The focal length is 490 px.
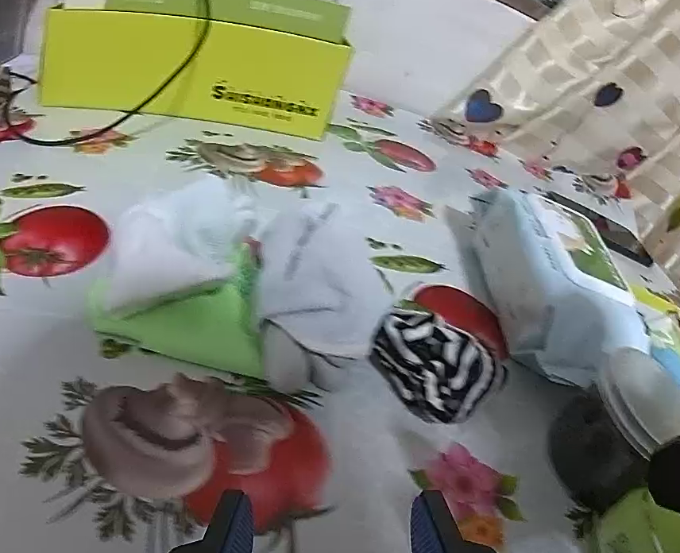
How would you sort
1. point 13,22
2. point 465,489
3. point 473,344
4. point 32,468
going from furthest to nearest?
point 13,22 > point 473,344 > point 465,489 > point 32,468

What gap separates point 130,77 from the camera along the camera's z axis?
37.8cm

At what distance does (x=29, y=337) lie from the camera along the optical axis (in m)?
0.187

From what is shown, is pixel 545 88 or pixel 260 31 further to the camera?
pixel 545 88

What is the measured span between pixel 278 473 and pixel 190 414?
0.043 metres

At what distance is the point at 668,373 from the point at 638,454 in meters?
0.070

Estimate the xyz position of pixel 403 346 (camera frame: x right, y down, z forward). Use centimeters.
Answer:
(3.0, 3.3, 22.7)

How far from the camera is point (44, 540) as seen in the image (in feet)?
0.409

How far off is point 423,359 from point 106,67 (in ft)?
1.182

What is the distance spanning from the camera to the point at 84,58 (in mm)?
357

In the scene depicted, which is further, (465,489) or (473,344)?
(473,344)

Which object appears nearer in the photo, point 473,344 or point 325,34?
point 473,344

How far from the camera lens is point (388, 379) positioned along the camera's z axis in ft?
0.763

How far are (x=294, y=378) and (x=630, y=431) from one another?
153 mm

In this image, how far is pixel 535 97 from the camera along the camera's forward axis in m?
0.568

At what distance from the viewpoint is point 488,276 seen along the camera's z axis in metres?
0.326

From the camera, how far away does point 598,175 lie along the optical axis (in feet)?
2.118

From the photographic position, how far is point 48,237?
24.0 cm

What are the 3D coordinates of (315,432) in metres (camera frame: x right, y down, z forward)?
(-0.010, 0.065, 0.196)

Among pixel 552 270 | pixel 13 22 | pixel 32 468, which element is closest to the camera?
pixel 32 468

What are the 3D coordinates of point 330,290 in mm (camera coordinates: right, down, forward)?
(-4, 6, 204)

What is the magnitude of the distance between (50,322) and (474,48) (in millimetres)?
571

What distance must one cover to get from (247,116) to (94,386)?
310mm
